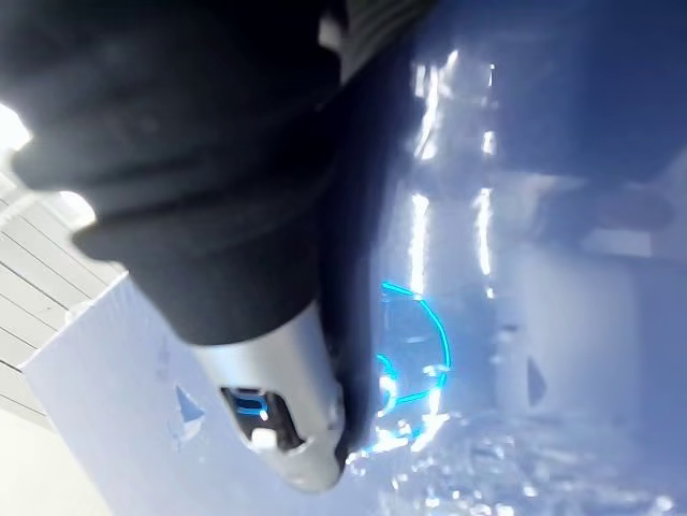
Pixel (17,162) is more remote from the camera than pixel (188,86) by 24 millimeters.
The distance between the lens and pixel (101,108) is 100 millimeters.
In this image, the depth of pixel (83,92) is roughly 98 millimeters.
The 3D distance between pixel (188,86) and pixel (83,92) comes to 37 millimeters.
The camera sees pixel (152,102) at a depth of 89 millimeters.
In camera coordinates, pixel (67,144) has a depth of 107 millimeters.
Measured from the camera, pixel (62,19) is 88 millimeters away.
